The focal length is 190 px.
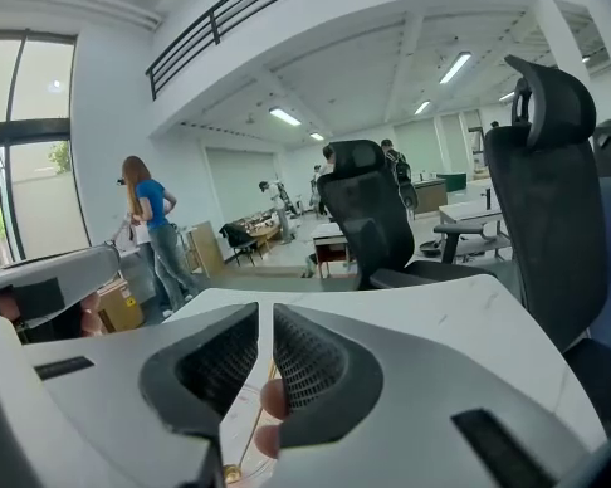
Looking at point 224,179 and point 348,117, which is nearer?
point 224,179

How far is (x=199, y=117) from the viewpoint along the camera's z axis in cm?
245.1

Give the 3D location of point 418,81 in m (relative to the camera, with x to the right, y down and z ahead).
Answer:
(2.411, -3.046, 2.747)

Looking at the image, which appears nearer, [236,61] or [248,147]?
[236,61]

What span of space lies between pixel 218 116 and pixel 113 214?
2.402m

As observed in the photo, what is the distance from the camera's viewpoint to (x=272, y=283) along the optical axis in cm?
237.5

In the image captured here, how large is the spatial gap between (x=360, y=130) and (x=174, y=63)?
213.83 inches

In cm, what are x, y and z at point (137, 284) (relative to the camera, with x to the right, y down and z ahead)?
(-204.3, 60.0, 180.8)

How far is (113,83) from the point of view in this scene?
123.4 cm

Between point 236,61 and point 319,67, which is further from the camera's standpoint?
point 319,67

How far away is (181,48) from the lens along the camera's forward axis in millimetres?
1415

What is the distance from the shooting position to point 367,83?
2.723 meters

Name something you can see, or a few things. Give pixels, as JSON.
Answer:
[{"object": "spoon", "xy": [233, 473]}]

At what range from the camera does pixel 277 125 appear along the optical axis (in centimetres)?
394.6

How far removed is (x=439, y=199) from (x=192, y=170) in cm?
486.5

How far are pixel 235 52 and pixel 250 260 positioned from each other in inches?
117.82

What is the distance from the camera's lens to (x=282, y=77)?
6.634ft

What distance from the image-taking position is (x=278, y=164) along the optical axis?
5332 mm
